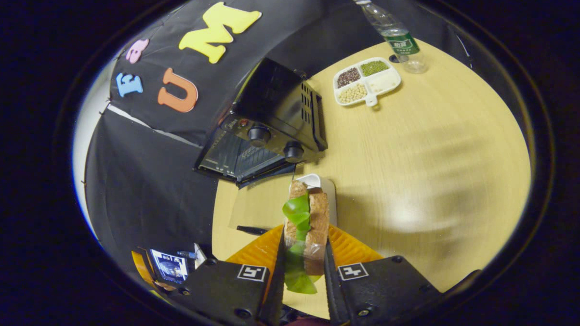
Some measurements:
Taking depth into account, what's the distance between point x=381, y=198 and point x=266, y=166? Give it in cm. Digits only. 27.5
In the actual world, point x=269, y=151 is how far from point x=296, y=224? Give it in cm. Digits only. 31.4
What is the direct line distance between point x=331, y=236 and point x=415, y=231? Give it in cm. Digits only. 13.2
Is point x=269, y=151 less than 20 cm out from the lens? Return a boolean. False
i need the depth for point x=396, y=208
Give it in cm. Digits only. 16.6
